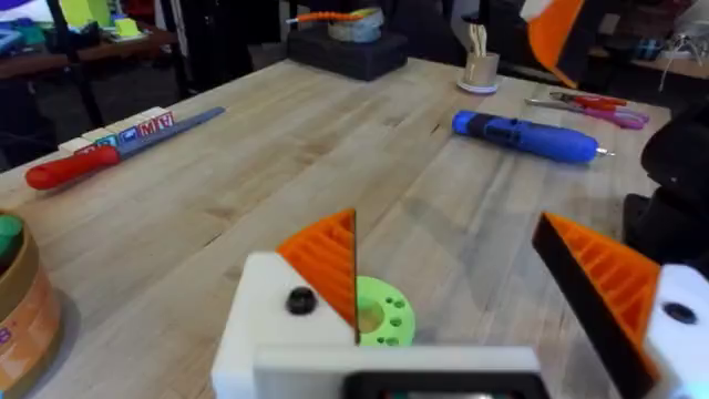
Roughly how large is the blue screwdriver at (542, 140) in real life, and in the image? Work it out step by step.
True span ≈ 24.8 cm
Opposite edges: (452, 124), (614, 154)
Span in pixels = √((614 − 452)² + (154 − 124)²) = 165 px
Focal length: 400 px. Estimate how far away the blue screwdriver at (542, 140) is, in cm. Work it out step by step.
Depth = focal length × true span ÷ span in pixels = 400 × 24.8 ÷ 165 = 60.1 cm
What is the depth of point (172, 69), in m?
3.35
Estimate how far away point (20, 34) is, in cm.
125.0
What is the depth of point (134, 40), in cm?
138.2
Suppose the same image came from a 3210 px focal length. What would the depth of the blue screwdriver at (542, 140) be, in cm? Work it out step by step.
Depth = focal length × true span ÷ span in pixels = 3210 × 24.8 ÷ 165 = 482.5 cm
